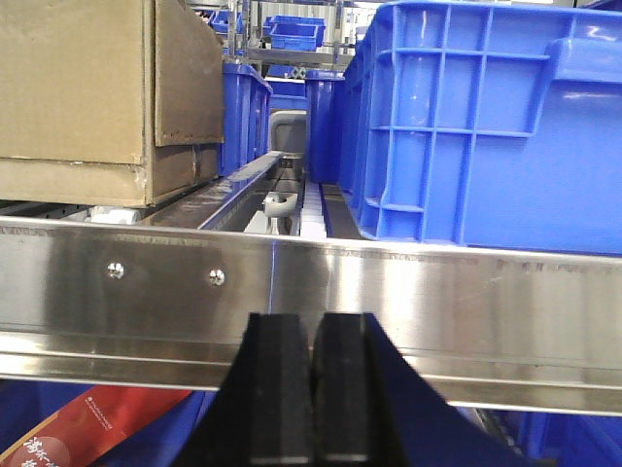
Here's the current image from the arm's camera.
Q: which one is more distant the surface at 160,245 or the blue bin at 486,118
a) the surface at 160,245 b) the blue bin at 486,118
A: b
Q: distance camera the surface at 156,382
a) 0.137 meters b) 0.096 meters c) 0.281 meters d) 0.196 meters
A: c
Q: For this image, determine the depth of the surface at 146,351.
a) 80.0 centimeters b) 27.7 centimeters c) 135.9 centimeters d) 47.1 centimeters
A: b
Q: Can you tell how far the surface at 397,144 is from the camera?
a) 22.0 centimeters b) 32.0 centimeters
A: b
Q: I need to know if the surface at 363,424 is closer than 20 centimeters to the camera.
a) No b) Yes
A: b
